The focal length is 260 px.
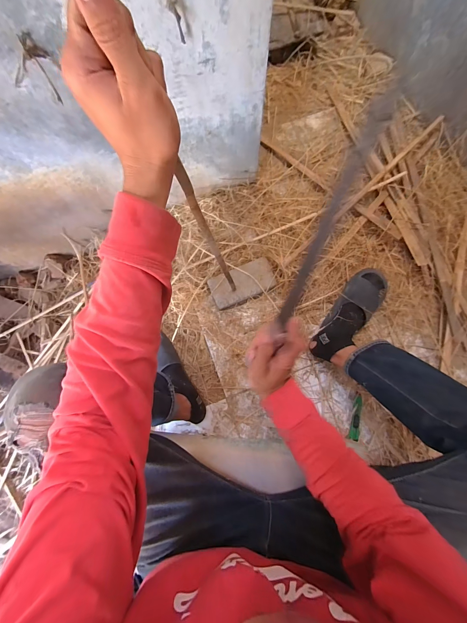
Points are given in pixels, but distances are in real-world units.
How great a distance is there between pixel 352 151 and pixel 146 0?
0.79 meters

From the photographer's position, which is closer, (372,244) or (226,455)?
(226,455)

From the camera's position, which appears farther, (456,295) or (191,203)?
(456,295)

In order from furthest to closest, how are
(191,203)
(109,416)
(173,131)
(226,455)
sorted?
(226,455)
(191,203)
(109,416)
(173,131)

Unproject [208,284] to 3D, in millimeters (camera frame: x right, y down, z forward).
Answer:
(-83, -89, 865)

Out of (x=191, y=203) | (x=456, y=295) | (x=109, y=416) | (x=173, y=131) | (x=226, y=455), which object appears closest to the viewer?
(x=173, y=131)

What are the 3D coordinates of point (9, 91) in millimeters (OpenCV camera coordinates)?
(-395, -388, 463)

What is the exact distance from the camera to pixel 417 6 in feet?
2.91

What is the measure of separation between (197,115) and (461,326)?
3.187 feet

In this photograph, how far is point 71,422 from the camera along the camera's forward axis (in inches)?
9.96

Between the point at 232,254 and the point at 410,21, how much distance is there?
1.03m

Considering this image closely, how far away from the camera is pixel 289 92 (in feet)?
3.51

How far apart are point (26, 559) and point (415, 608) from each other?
34.9 cm

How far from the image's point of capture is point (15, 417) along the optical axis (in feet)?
1.14

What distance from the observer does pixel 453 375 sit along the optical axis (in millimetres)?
831

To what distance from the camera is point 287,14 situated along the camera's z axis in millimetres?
1102

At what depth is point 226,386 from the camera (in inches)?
33.12

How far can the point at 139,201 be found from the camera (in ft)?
0.78

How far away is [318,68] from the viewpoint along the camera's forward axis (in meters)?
1.07

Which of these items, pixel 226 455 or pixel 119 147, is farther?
pixel 226 455

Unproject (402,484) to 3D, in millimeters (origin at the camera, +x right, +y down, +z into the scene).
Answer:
(285, 292, 445)

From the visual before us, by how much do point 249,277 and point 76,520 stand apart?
2.360 ft

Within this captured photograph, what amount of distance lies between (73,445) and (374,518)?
37.7 cm
